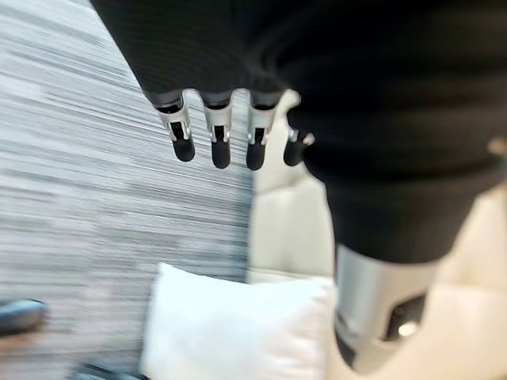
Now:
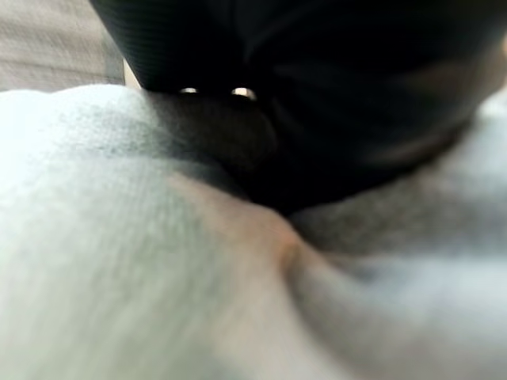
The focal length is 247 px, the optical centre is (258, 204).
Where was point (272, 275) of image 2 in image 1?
out of view
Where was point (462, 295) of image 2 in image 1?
out of view
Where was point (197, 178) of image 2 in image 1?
out of view
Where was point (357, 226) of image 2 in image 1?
out of view
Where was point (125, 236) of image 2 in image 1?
out of view
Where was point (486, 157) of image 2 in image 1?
out of view
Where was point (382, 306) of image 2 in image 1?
out of view
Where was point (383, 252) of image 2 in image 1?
out of view
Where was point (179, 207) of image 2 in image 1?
out of view
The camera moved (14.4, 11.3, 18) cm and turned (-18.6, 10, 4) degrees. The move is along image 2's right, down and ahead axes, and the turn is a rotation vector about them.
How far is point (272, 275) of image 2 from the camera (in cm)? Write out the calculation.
Match in image 1: out of view, so can't triangulate
Estimated depth: about 6.5 cm
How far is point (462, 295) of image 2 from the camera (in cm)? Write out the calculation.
Match in image 1: out of view, so can't triangulate
Estimated depth: about 5.2 cm
